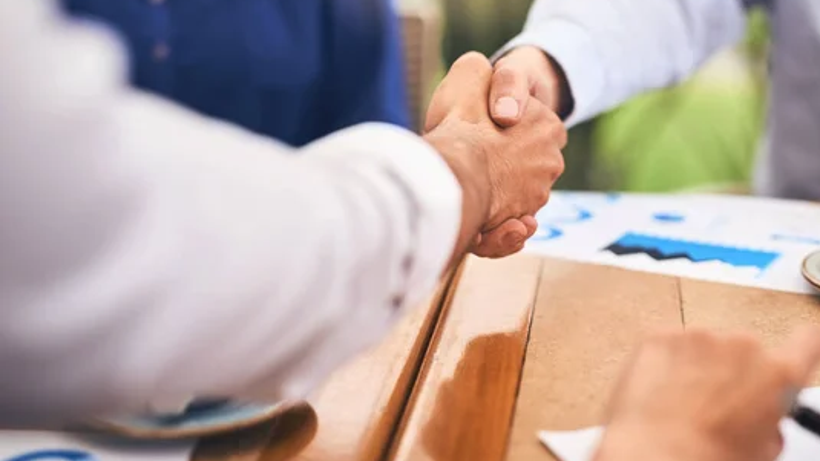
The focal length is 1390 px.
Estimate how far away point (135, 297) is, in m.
0.68
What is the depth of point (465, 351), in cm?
92.1
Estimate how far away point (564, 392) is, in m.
0.87
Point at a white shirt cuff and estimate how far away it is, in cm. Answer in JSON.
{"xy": [420, 192], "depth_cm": 77.3}
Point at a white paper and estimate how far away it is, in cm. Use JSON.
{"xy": [695, 232], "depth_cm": 115.9}
